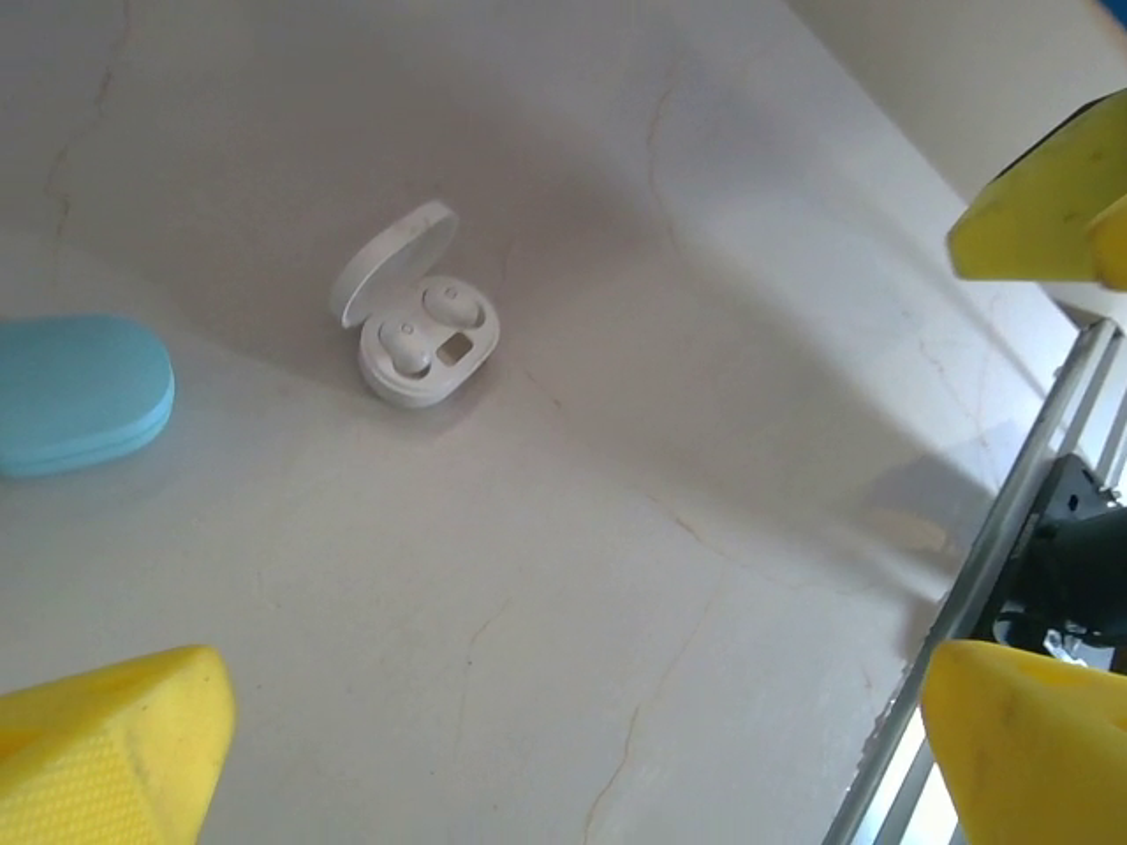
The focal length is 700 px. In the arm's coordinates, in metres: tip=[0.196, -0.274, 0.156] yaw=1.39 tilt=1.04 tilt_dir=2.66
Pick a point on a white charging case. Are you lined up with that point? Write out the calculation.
White charging case: at (432, 326)
Going straight down, the gripper lands at: (364, 753)
Offset right in the image ≈ 0.001 m
Offset up in the image ≈ 0.144 m
Image right, in the arm's axes = (cos(yaw), sin(yaw)) = (cos(1.39), sin(1.39)) = (0.180, 0.984)
Image up, in the arm's axes = (-sin(yaw), cos(yaw)) = (-0.984, 0.180)
Move = offset right × image right + offset up × image up = 0.001 × (0.180, 0.984) + 0.144 × (-0.984, 0.180) = (-0.142, 0.027) m
Goal = tip + move = (0.196, -0.274) + (-0.142, 0.027) = (0.054, -0.247) m
Length of the move = √((-0.142)² + 0.027²) = 0.145 m
Lined up (within 0.02 m)? 0.145 ≥ 0.02, so no
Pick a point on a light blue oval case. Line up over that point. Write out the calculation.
Light blue oval case: at (88, 386)
Going straight down, the gripper lands at: (364, 753)
Offset right in the image ≈ -0.094 m
Offset up in the image ≈ 0.087 m
Image right, in the arm's axes = (cos(yaw), sin(yaw)) = (cos(1.39), sin(1.39)) = (0.180, 0.984)
Image up, in the arm's axes = (-sin(yaw), cos(yaw)) = (-0.984, 0.180)
Move = offset right × image right + offset up × image up = -0.094 × (0.180, 0.984) + 0.087 × (-0.984, 0.180) = (-0.103, -0.077) m
Goal = tip + move = (0.196, -0.274) + (-0.103, -0.077) = (0.093, -0.351) m
Length of the move = √((-0.103)² + (-0.077)²) = 0.129 m
Lined up to begin with (within 0.02 m)? 0.129 ≥ 0.02, so no
